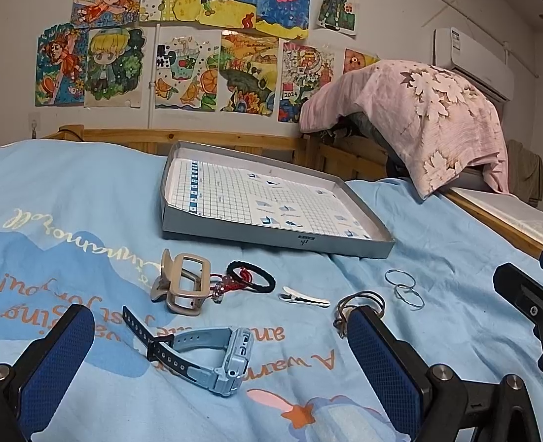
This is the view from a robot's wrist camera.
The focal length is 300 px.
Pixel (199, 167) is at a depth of 0.529 meters.
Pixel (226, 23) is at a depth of 1.093 meters.
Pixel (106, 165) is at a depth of 0.398 meters.
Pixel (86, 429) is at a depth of 0.118 meters.
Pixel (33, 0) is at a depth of 0.756 meters.
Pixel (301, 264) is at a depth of 0.391 meters.
